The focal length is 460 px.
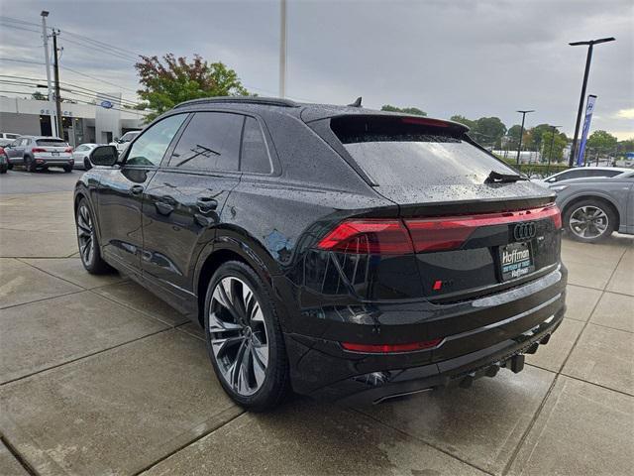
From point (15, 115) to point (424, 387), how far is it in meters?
56.6

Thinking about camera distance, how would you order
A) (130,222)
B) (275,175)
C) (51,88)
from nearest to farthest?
(275,175), (130,222), (51,88)

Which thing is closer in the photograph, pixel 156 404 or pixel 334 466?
pixel 334 466

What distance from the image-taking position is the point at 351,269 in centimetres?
191

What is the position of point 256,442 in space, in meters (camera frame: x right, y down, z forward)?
(-0.30, 1.02, 2.30)

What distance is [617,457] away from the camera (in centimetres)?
234

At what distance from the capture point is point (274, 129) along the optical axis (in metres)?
2.57

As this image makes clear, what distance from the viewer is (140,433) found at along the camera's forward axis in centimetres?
233

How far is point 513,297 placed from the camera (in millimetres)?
2244

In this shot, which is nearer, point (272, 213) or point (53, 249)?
point (272, 213)

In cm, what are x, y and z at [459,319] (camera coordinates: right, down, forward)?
(62, 36, 201)

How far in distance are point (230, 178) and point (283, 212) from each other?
637 millimetres

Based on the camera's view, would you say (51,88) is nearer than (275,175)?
No

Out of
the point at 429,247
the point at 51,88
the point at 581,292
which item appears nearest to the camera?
the point at 429,247

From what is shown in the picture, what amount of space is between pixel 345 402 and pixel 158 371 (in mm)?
1452

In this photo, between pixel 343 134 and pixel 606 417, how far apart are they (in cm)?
224

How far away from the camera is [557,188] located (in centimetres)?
877

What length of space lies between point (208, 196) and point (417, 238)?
4.49 ft

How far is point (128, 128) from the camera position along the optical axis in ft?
166

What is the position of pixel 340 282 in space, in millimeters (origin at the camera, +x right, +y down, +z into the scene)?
(97, 184, 1927)

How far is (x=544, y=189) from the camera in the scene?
276 cm

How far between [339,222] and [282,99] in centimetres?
113

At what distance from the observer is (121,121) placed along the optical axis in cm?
4984
